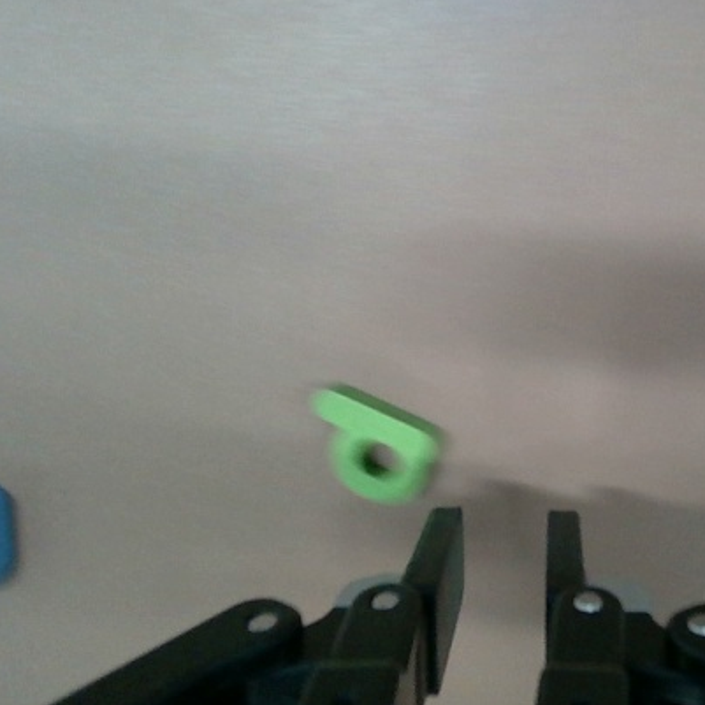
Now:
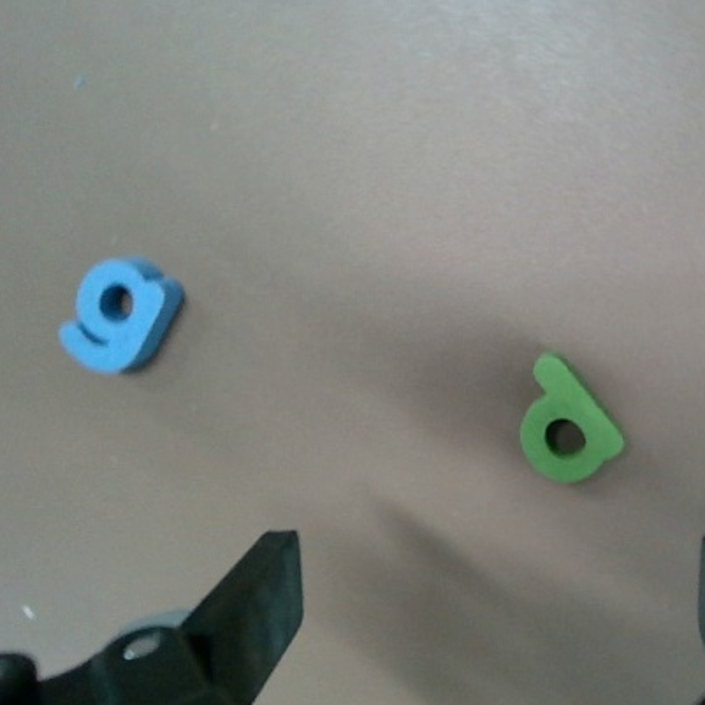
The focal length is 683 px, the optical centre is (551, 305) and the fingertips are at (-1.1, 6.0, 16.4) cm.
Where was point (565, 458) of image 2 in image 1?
[393, 478]
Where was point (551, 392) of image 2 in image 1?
[343, 424]
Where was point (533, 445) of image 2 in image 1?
[356, 480]
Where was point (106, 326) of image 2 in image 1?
out of view
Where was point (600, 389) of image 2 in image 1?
[393, 399]
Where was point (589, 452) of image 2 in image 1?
[411, 462]
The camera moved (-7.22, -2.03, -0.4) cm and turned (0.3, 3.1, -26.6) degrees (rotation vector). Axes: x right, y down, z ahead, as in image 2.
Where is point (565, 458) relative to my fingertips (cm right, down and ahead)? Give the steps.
In image 1: (393, 478)
Lens distortion: small
Without the rotation = (393, 478) rotated by (-0.3, -3.1, 26.6) degrees = (292, 385)
Disparity in x = 292 − 565 = -273 px
Pixels from centre = 292 − 551 = -259 px
Depth = (focal length × move right − pixels from centre × move ahead) / disparity = (683 × (-7.22) − (-259) × (-0.4)) / (-273) = (-4931.26 − 103.6) / (-273) = -5034.86 / (-273) = 18.4 cm
Right of the camera = (x − centre x) × depth / focal length = (565 − 551) × 18.4 / 683 = 0.4 cm
Down from the camera = (y − centre y) × depth / focal length = (458 − 305) × 18.4 / 683 = 4.1 cm
Offset = (right, down, depth) − fingertips = (0.4, 4.1, 18.4) − (-1.1, 6.0, 16.4) = (1.5, -1.9, 2.0) cm
Would closing now pinch that exact spot? no
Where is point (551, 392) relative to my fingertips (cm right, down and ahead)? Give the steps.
In image 1: (343, 424)
Lens distortion: small
Without the rotation = (343, 424) rotated by (-0.3, -3.1, 26.6) degrees = (270, 313)
Disparity in x = 270 − 551 = -281 px
Pixels from centre = 270 − 551 = -281 px
Depth = (focal length × move right − pixels from centre × move ahead) / disparity = (683 × (-7.22) − (-281) × (-0.4)) / (-281) = (-4931.26 − 112.4) / (-281) = -5043.66 / (-281) = 17.9 cm
Right of the camera = (x − centre x) × depth / focal length = (551 − 551) × 17.9 / 683 = 0.0 cm
Down from the camera = (y − centre y) × depth / focal length = (392 − 305) × 17.9 / 683 = 2.3 cm
Offset = (right, down, depth) − fingertips = (0.0, 2.3, 17.9) − (-1.1, 6.0, 16.4) = (1.1, -3.7, 1.5) cm
Would closing now pinch that exact spot? no
